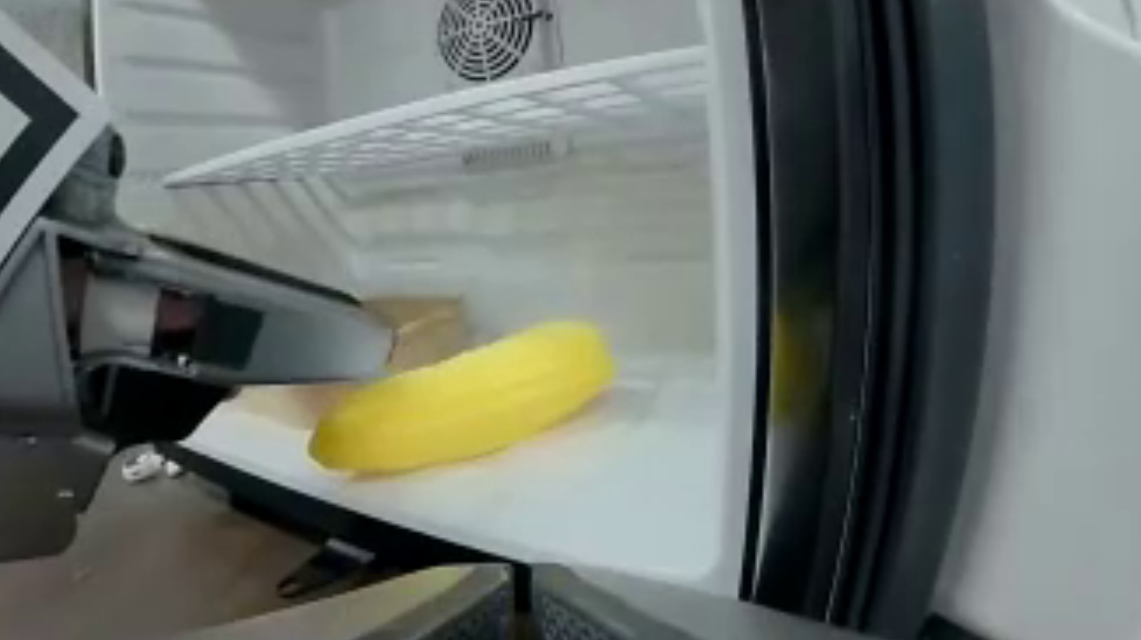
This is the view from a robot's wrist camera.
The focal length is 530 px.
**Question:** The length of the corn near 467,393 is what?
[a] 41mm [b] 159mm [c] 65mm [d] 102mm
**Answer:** b

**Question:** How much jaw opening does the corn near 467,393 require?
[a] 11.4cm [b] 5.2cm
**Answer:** b

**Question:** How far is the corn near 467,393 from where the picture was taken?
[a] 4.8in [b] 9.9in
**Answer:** b

